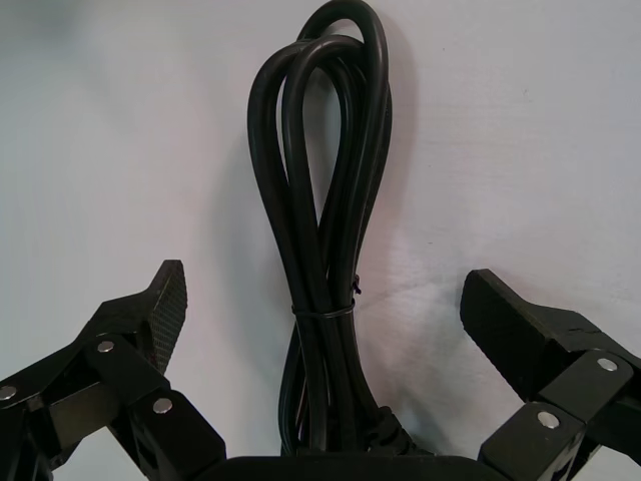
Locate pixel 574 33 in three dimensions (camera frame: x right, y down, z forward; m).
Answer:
(0.077, -0.063, 0.136)

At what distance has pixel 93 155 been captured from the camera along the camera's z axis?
219mm

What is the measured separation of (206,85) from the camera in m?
0.186

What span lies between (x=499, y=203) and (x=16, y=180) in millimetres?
260

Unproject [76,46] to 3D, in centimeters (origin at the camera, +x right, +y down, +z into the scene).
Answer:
(-12.0, -9.6, 20.8)

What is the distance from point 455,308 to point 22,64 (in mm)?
249

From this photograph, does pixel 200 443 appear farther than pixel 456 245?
No

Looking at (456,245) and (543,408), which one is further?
(456,245)

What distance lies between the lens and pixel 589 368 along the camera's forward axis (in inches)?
3.92

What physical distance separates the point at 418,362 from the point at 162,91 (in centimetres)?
16.2

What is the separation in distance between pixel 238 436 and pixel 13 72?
0.758 feet

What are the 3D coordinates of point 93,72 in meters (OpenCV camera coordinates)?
(-0.111, -0.082, 0.208)

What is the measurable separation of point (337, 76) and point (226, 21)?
6.3 cm

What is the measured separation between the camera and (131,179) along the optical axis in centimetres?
21.3

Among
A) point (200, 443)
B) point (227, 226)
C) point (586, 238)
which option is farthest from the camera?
point (227, 226)

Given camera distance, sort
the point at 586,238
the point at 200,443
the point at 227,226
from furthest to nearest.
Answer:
the point at 227,226 > the point at 586,238 > the point at 200,443

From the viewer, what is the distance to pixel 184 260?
211 millimetres

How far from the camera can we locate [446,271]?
6.51 inches

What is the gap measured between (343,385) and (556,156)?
0.344 feet

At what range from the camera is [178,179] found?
0.663 feet

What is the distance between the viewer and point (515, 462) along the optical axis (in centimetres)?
7.3

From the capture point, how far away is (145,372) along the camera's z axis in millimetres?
93

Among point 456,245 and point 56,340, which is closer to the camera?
point 456,245
